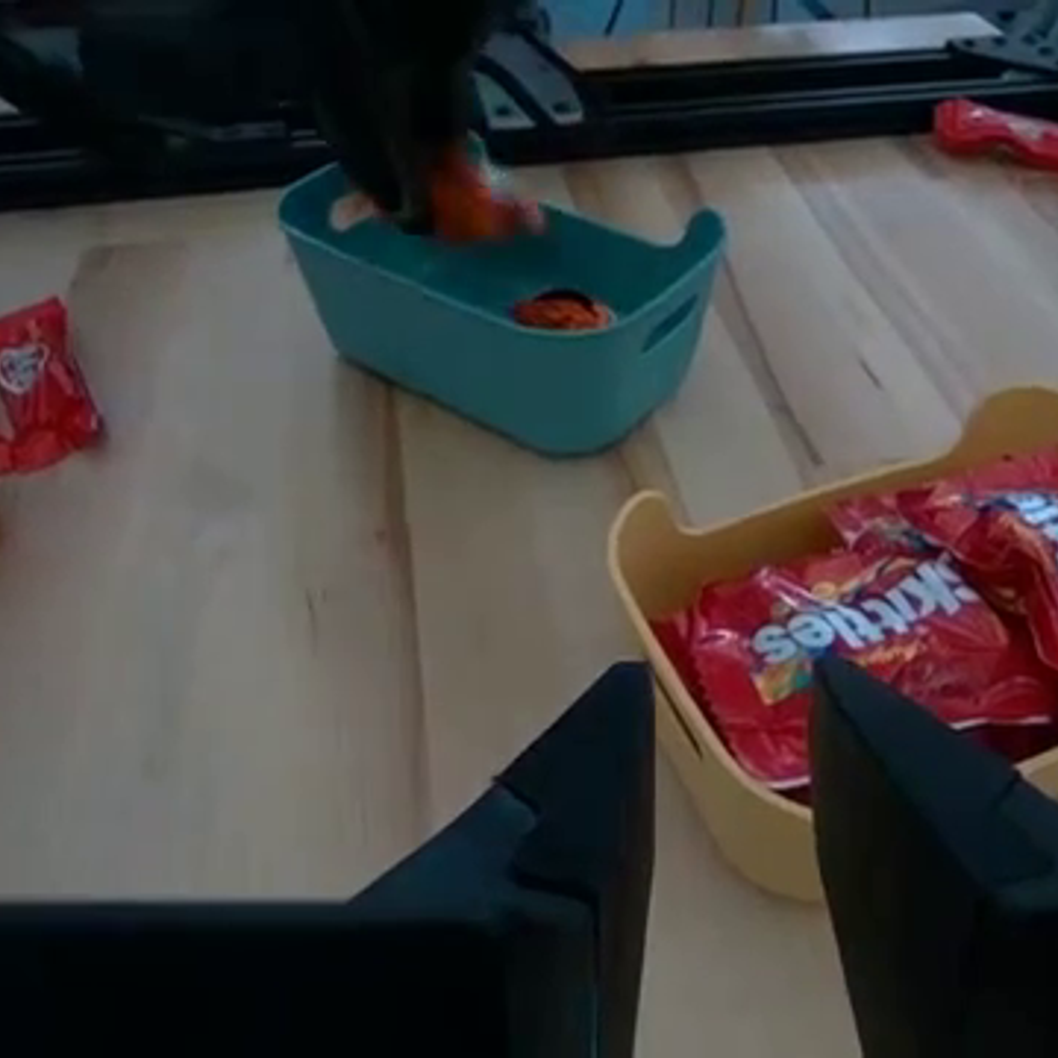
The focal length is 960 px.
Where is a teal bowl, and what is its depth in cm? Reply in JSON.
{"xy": [506, 324], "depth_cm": 30.3}
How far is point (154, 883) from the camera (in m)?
0.23
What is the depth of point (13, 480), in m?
0.33
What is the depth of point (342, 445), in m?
0.34
